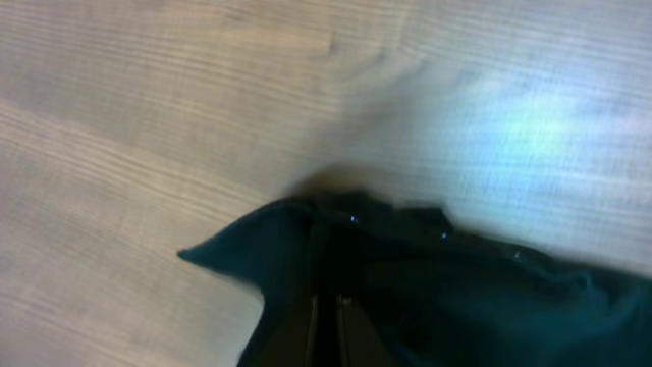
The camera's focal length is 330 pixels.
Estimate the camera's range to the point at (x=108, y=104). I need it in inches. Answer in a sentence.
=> The point at (x=108, y=104) appears at a camera distance of 11.2 inches.
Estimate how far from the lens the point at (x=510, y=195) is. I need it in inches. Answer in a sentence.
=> The point at (x=510, y=195) has a depth from the camera of 8.2 inches.
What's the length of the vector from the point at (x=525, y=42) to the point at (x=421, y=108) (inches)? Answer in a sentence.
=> A string stretched from the point at (x=525, y=42) to the point at (x=421, y=108) would measure 2.9 inches.
